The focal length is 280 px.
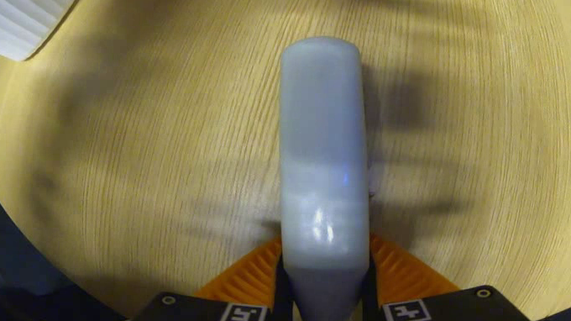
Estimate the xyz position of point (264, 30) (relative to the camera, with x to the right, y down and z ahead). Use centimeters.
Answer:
(-1.5, -9.3, 15.4)

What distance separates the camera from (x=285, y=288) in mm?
109

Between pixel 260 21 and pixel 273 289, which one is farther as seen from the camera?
pixel 260 21

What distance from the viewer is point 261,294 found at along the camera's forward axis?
0.097 metres

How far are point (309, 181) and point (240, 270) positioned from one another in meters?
0.057

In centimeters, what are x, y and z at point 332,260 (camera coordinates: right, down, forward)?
(1.9, 4.9, 10.8)

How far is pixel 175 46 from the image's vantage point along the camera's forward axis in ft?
0.528

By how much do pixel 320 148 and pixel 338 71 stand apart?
0.039 m

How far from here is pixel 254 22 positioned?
6.08 inches

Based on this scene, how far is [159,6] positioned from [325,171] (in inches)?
7.57

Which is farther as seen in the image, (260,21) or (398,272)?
(260,21)

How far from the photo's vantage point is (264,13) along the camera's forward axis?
0.154 m

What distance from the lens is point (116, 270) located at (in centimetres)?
17.0

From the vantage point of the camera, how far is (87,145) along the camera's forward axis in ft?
0.562

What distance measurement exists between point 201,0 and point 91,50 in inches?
4.56

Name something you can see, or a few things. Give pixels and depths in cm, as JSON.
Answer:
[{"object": "small broom", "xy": [322, 147], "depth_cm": 11.0}, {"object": "worktop", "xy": [492, 106], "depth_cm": 13.7}]

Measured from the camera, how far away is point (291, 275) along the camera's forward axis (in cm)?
11.4

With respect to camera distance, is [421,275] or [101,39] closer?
[421,275]
